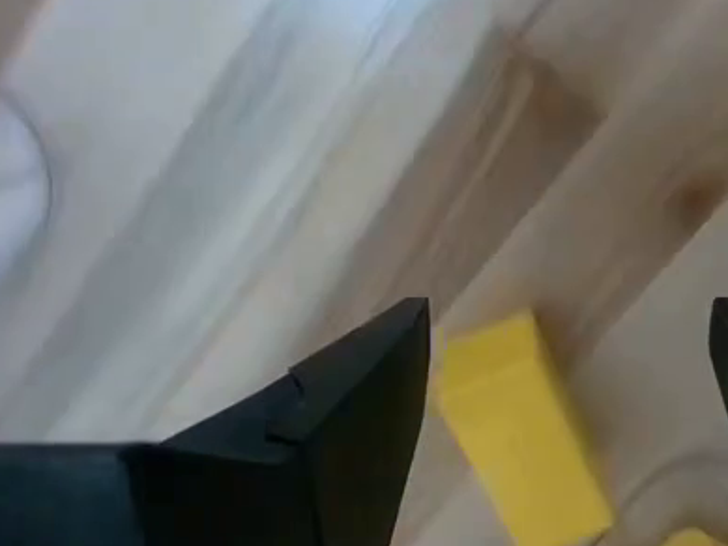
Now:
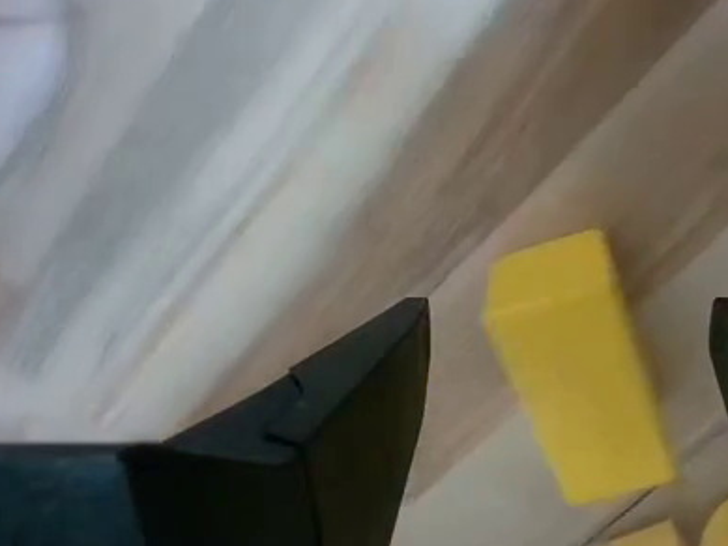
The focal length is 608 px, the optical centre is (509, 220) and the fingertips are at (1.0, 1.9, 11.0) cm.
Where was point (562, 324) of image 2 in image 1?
[500, 402]
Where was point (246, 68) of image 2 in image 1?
[215, 194]
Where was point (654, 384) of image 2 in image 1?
[586, 445]
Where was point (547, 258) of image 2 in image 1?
[486, 340]
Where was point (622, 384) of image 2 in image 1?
[554, 450]
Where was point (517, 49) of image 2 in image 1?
[444, 171]
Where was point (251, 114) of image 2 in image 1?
[217, 238]
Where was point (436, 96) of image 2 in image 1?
[380, 213]
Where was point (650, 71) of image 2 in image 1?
[554, 181]
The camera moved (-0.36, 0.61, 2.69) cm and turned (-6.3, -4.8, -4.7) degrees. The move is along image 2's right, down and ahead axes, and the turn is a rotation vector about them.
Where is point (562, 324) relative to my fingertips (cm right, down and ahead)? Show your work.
Match in image 1: (500, 402)
Lens distortion: small
With the camera's turn undone = (500, 402) rotated by (6.3, 4.8, 4.7) degrees = (539, 332)
Parallax in x = 539 - 562 = -23 px
Pixels from centre = 539 - 509 = 30 px
Depth = (focal length * move right - pixels from centre * move ahead) / parallax = (608 * (-0.36) - 30 * 2.69) / (-23) = (-218.88 - 80.7) / (-23) = -299.58 / (-23) = 13.0 cm
Right of the camera = (x - centre x) * depth / focal length = (562 - 509) * 13.0 / 608 = 1.1 cm
Down from the camera = (y - centre y) * depth / focal length = (324 - 220) * 13.0 / 608 = 2.2 cm
Offset = (right, down, depth) - fingertips = (1.1, 2.2, 13.0) - (1.0, 1.9, 11.0) = (0.1, 0.3, 2.0) cm
Is that point where the fingertips would close? no
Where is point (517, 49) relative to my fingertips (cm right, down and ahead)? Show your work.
Match in image 1: (444, 171)
Lens distortion: small
With the camera's turn undone = (444, 171) rotated by (6.3, 4.8, 4.7) degrees = (502, 100)
Parallax in y = 100 - 49 = 51 px
Pixels from centre = 100 - 220 = -120 px
Depth = (focal length * move down - pixels from centre * move ahead) / parallax = (608 * 0.61 - (-120) * 2.69) / 51 = (370.88 - (-322.8)) / 51 = 693.68 / 51 = 13.6 cm
Right of the camera = (x - centre x) * depth / focal length = (517 - 509) * 13.6 / 608 = 0.2 cm
Down from the camera = (y - centre y) * depth / focal length = (49 - 220) * 13.6 / 608 = -3.8 cm
Offset = (right, down, depth) - fingertips = (0.2, -3.8, 13.6) - (1.0, 1.9, 11.0) = (-0.8, -5.7, 2.6) cm
Is that point where the fingertips would close? no
